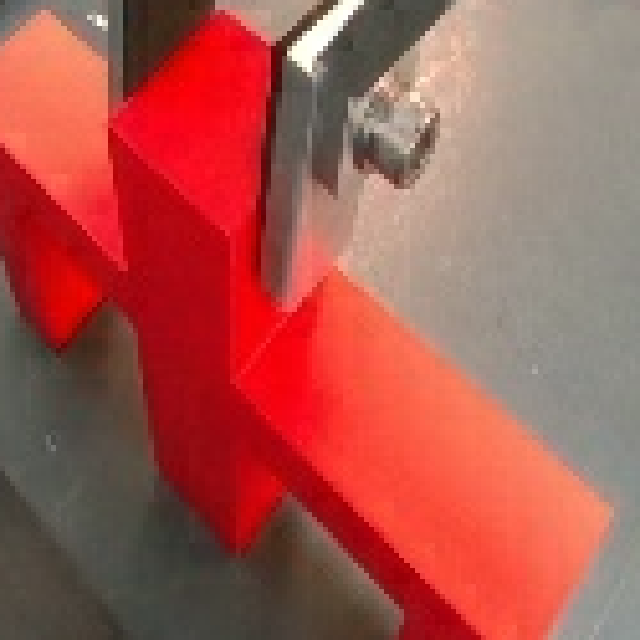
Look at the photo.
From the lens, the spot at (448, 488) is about 0.163m away.
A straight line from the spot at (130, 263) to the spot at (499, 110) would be 0.161m long.
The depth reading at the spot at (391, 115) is 0.122m.
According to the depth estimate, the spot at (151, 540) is 0.209m from the camera.
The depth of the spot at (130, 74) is 0.151m.
